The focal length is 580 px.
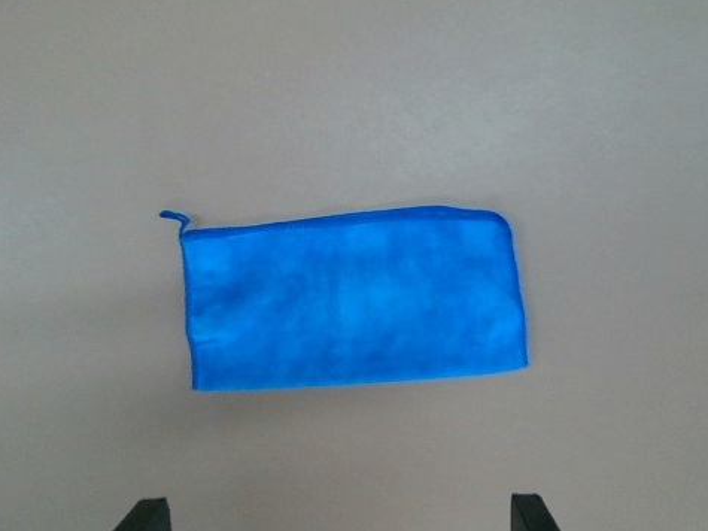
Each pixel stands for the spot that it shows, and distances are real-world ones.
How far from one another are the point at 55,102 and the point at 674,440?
2.043 feet

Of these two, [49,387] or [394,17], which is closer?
[394,17]

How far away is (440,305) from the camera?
503 mm

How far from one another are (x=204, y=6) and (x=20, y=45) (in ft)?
0.524

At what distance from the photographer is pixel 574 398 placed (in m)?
0.507

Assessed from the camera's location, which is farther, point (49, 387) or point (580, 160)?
point (49, 387)

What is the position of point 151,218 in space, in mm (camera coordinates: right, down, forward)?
(-175, -40, 510)

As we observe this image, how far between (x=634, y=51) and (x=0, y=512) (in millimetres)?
705

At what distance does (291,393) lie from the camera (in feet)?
1.722

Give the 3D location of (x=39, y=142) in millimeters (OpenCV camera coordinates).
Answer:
(-269, -105, 508)

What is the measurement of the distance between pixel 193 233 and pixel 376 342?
18.5 centimetres

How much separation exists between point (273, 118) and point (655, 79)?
1.049ft

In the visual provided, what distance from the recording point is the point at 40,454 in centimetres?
54.0

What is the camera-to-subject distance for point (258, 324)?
51.4cm

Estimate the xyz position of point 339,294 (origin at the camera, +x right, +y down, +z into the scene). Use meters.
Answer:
(-0.013, 0.026, 0.507)

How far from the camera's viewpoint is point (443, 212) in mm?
494

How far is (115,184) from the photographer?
508 millimetres

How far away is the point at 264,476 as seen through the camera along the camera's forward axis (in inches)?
21.06

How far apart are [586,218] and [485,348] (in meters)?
0.142

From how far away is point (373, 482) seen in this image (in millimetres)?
529
